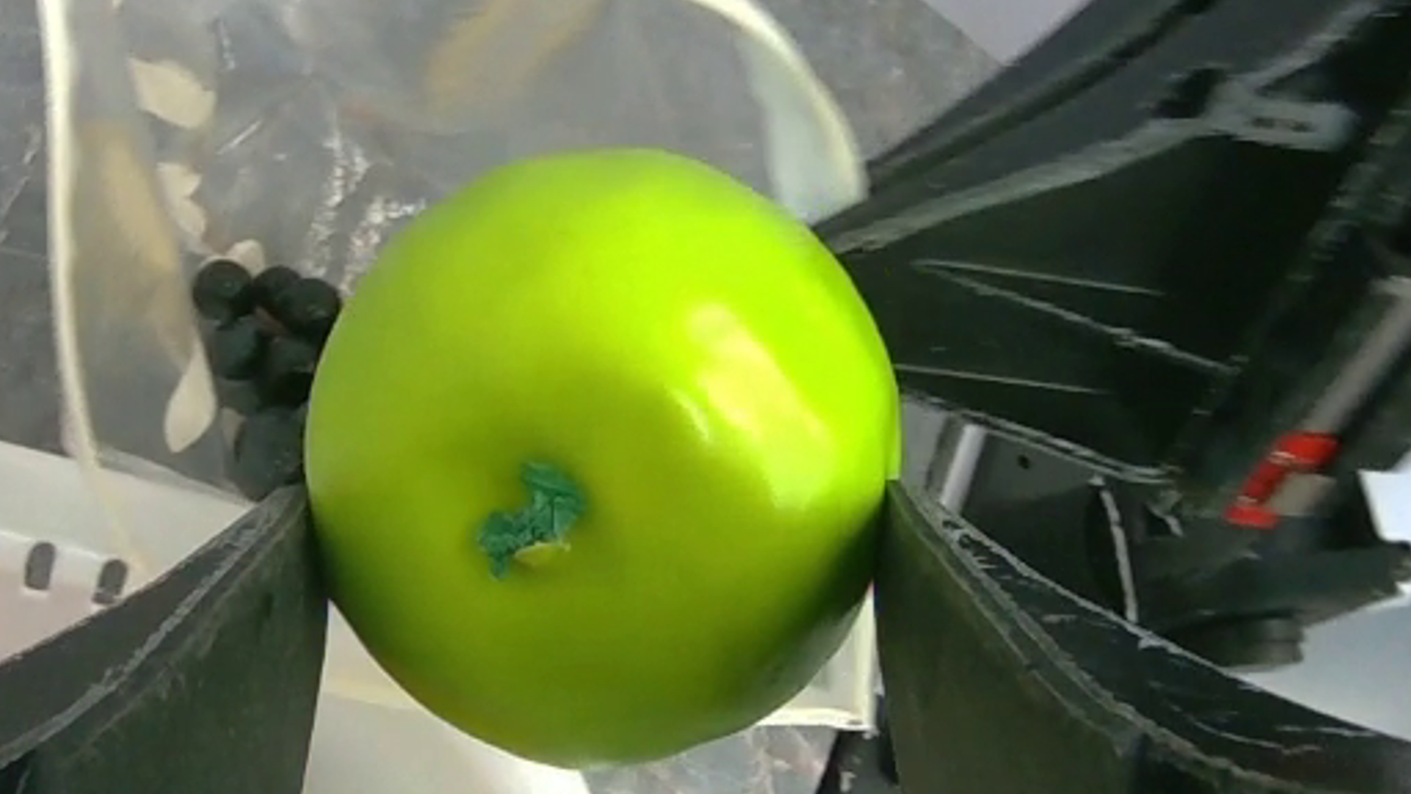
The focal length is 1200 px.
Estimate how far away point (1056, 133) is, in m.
0.169
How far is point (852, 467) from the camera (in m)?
0.130
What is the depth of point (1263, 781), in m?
0.062
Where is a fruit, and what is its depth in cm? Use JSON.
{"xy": [602, 420], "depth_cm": 12.0}
